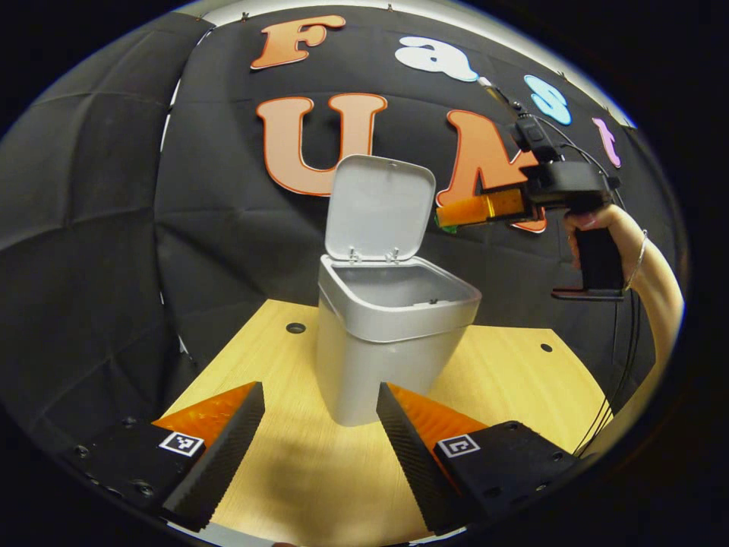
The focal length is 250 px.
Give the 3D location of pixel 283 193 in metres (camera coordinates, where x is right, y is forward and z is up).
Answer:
(-0.207, 0.589, 0.245)

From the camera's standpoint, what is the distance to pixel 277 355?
1.760 ft

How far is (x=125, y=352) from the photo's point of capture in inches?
15.28

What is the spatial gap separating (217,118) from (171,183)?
0.808 ft

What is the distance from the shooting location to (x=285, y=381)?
0.462 m

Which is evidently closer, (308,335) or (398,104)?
(398,104)

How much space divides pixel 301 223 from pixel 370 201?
0.295 meters

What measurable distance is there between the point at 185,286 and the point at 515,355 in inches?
43.62

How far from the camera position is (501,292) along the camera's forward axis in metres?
0.715

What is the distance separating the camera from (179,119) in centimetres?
38.6

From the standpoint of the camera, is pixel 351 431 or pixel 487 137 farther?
pixel 487 137

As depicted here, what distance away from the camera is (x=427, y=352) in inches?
12.77

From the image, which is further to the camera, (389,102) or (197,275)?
(197,275)

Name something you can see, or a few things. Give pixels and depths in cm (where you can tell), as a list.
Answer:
- grey garbage bin (379, 357): 29.0 cm
- light wooden table (307, 472)

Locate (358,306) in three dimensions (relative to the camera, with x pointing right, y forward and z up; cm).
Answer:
(-0.6, 26.9, -4.2)

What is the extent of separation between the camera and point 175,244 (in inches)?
21.74

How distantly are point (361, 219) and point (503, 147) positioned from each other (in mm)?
464

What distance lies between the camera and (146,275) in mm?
492
